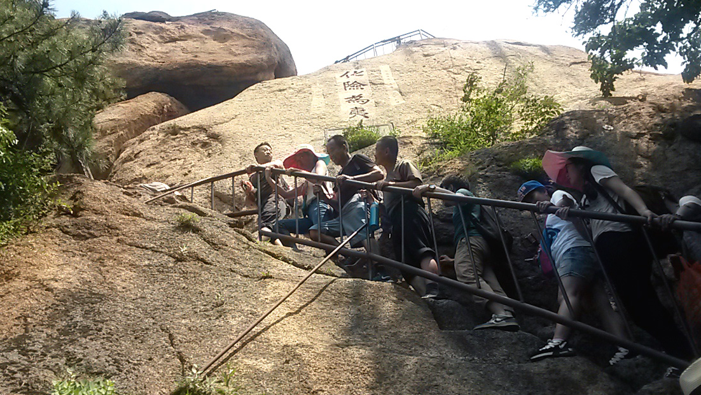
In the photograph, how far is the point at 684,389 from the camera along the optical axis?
3.30 metres

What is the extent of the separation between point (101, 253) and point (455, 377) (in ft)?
11.1

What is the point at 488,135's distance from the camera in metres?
11.8

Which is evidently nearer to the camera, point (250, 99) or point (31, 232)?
point (31, 232)

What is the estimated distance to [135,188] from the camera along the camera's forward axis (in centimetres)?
785

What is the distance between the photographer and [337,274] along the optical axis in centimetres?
635

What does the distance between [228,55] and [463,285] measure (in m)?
13.1

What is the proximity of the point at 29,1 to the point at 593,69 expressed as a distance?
8.90m

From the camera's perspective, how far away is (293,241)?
7.02 m

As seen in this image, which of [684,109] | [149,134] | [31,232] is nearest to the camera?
[31,232]

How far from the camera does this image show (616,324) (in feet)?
15.4

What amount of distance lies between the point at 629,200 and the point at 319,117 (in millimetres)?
9941

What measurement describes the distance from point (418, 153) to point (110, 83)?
18.7 ft

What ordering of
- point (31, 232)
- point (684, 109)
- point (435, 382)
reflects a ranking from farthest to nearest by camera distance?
1. point (684, 109)
2. point (31, 232)
3. point (435, 382)

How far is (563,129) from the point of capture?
10269 millimetres

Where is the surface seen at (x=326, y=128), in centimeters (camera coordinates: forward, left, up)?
(1367, 51, 147)

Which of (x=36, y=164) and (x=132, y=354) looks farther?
(x=36, y=164)

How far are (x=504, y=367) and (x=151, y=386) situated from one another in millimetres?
2547

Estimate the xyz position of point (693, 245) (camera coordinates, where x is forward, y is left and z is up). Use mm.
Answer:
(4281, -2296, -322)

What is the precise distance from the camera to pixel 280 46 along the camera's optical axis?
18.9 metres

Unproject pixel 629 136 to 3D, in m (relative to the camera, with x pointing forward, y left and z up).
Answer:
(9.81, -4.27, 0.93)

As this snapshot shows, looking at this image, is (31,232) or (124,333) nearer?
(124,333)

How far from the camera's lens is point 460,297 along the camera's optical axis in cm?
610
